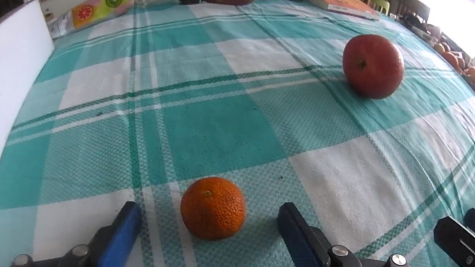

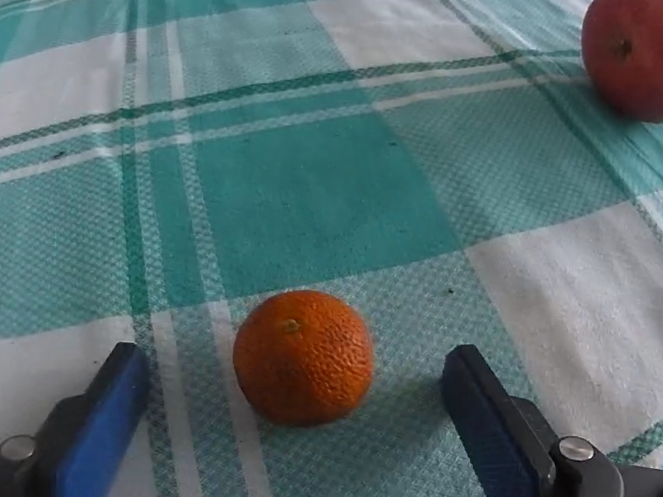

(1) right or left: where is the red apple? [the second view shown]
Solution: right
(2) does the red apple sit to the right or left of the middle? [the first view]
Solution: right
